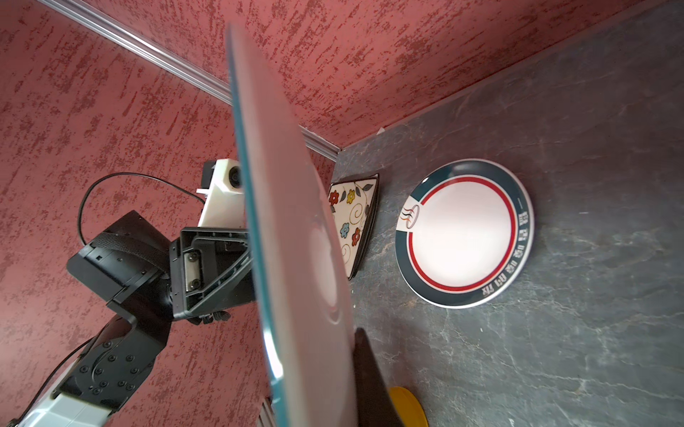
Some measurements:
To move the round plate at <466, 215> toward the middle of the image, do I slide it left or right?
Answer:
Left.
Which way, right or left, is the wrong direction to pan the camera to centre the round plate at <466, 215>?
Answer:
Left.
